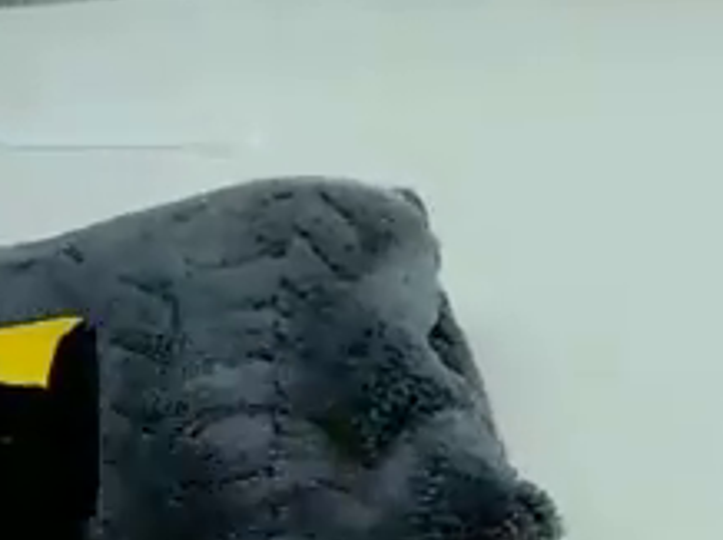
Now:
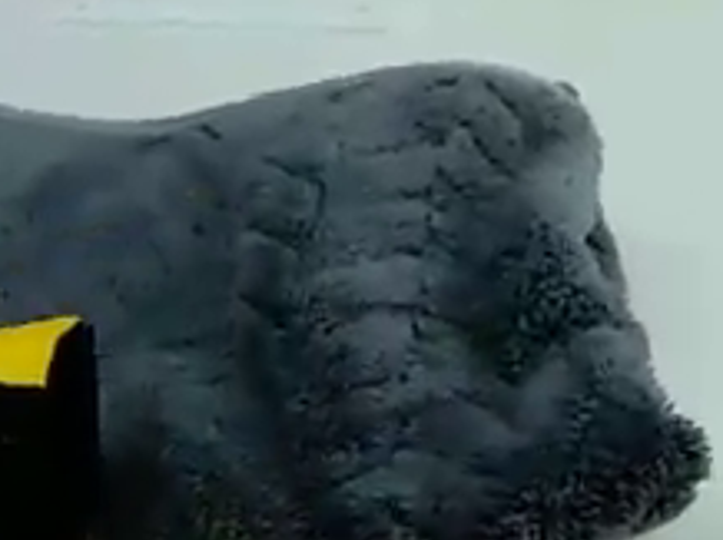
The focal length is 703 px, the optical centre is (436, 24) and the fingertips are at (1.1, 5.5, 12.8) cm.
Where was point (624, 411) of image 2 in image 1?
[469, 482]
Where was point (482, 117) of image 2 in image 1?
[319, 227]
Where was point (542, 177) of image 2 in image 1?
[380, 278]
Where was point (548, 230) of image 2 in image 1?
[386, 327]
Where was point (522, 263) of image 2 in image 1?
[366, 360]
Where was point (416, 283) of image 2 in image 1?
[270, 385]
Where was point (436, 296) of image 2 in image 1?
[291, 396]
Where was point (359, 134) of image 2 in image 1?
[205, 250]
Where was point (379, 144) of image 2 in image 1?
[223, 258]
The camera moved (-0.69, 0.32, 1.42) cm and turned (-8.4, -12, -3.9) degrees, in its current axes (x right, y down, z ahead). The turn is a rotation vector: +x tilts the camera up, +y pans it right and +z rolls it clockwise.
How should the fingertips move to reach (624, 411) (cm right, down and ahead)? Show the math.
Match in image 1: (469, 482)
Lens distortion: too large to triangulate
Depth ≈ 9.4 cm
Right of the camera ≈ 2.9 cm
Down from the camera ≈ 6.0 cm
Offset = (right, down, depth) − fingertips = (2.9, 6.0, 9.4) − (1.1, 5.5, 12.8) = (1.8, 0.5, -3.4) cm
Would closing now pinch that exact spot? maybe
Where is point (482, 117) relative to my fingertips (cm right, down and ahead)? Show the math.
Match in image 1: (319, 227)
Lens distortion: too large to triangulate
Depth ≈ 19.1 cm
Right of the camera = (x − centre x) × depth ÷ focal length = (482 − 436) × 19.1 ÷ 703 = 1.2 cm
Down from the camera = (y − centre y) × depth ÷ focal length = (117 − 24) × 19.1 ÷ 703 = 2.5 cm
Offset = (right, down, depth) − fingertips = (1.2, 2.5, 19.1) − (1.1, 5.5, 12.8) = (0.1, -3.0, 6.3) cm
Would closing now pinch that exact spot? no
